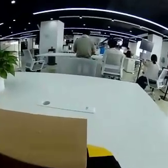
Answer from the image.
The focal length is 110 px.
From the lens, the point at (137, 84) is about 988 millimetres away.
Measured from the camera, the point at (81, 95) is 659 millimetres away.
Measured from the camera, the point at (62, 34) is 5398 millimetres away.
